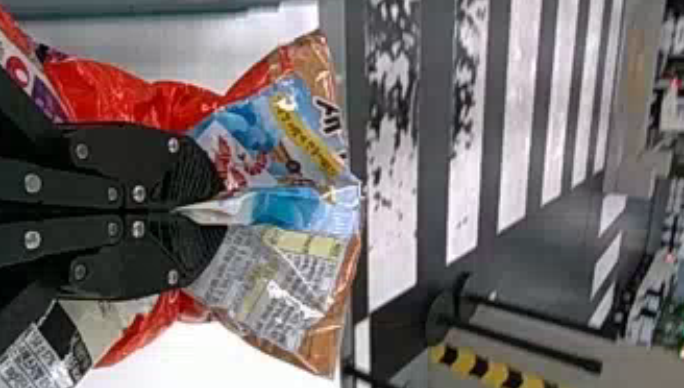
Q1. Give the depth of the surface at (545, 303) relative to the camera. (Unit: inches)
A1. 170.6 in.

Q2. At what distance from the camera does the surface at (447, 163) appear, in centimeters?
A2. 244.3 cm.

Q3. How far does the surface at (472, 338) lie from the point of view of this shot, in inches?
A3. 101.3 in.

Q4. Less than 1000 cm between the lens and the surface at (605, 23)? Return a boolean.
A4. True

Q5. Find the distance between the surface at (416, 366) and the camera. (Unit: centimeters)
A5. 249.2 cm.

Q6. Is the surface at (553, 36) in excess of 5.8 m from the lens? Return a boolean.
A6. False

